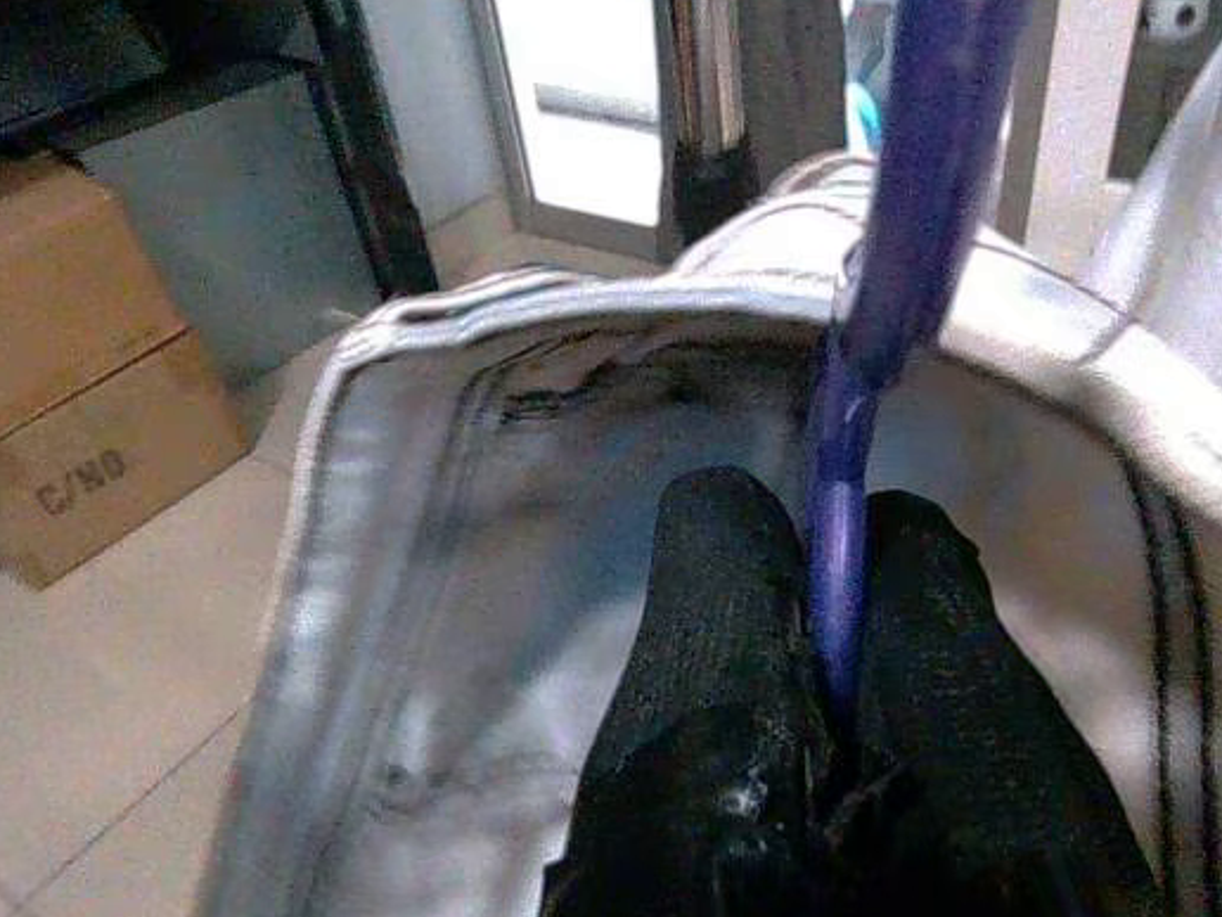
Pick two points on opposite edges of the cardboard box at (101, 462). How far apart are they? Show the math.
Real size: about 17.8 cm
Edge pixels: (64, 402), (139, 523)
Size in pixels = sqrt((139 - 64)^2 + (523 - 402)^2) = 142 px
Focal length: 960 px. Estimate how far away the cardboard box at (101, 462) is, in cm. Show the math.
Distance from the camera = focal length * real size / size in pixels = 960 * 17.8 / 142 = 120.3 cm
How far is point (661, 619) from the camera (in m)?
0.072
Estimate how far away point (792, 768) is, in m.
0.060
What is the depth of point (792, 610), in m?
0.072
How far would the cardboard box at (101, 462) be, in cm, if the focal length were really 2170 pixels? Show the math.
Distance from the camera = focal length * real size / size in pixels = 2170 * 17.8 / 142 = 272.0 cm
